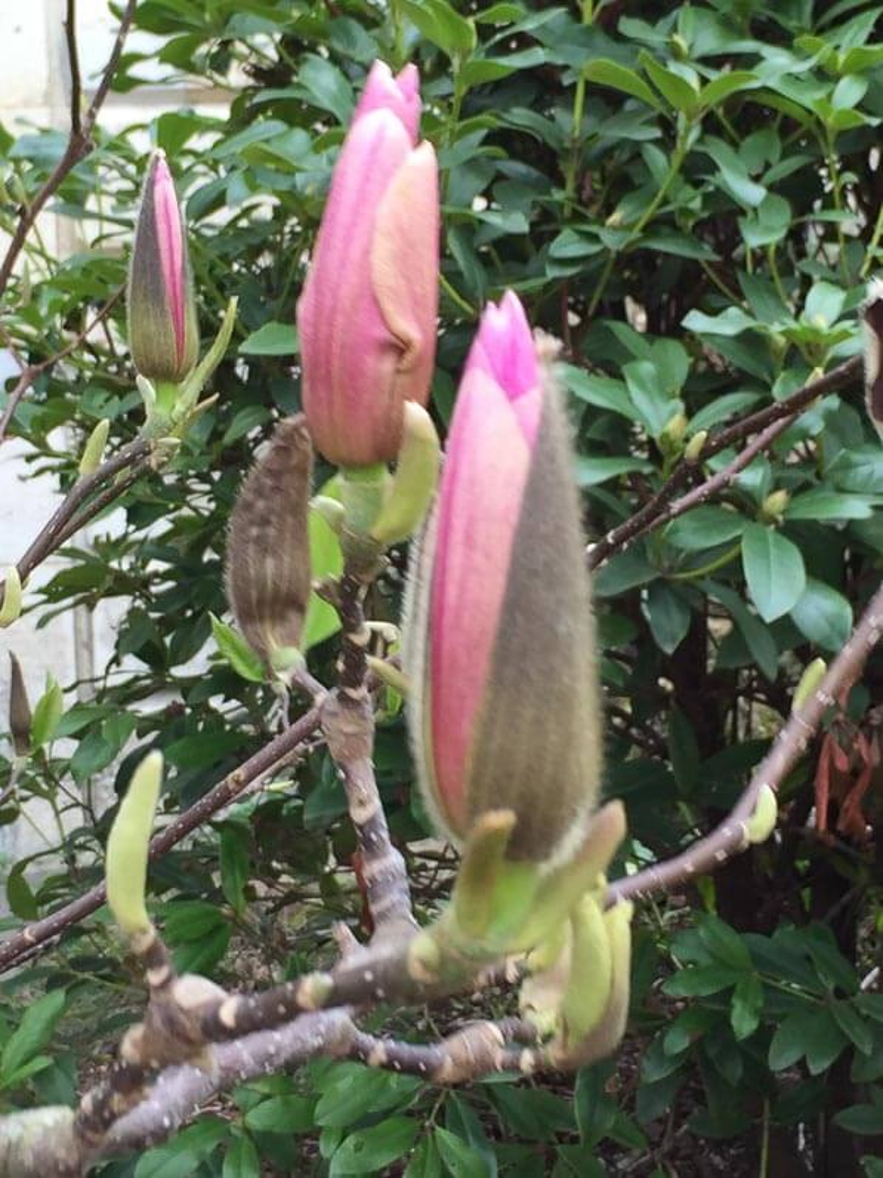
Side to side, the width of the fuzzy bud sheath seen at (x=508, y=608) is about 0.02 m.
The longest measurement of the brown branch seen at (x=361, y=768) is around 0.06 m.
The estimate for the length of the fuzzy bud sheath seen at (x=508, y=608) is 0.07 m.
